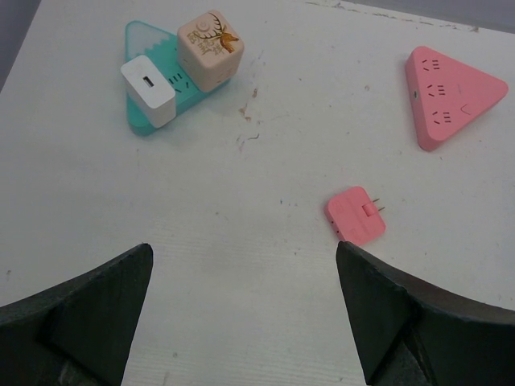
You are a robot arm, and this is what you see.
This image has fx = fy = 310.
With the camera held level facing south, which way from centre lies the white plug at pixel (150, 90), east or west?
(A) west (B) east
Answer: B
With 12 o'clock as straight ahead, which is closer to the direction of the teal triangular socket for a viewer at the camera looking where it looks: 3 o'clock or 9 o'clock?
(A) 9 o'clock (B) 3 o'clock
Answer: A
